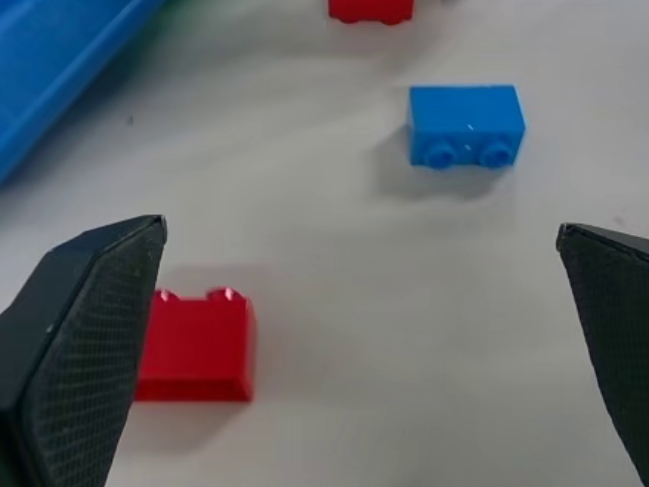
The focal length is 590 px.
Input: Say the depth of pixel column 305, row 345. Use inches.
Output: 5.7
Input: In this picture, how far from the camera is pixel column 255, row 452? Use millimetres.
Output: 131
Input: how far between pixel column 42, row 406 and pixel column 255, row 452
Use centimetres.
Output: 7.7
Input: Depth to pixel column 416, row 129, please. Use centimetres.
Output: 16.7
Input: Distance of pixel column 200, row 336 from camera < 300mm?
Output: yes
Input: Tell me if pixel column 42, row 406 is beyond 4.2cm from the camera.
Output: yes
